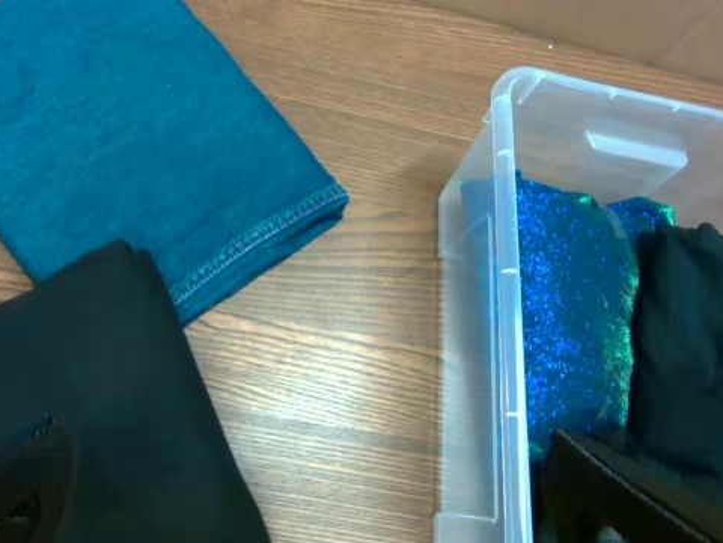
<question>If one arm comes in from the left edge of the photo and another from the right, which arm is farther from the black cloth at pixel x=708, y=326, left or right?</question>
<answer>left</answer>
<question>From which side should air be blown at the teal cloth at pixel x=110, y=136 to move it away from the photo's middle, left or right?</question>
<answer>right</answer>
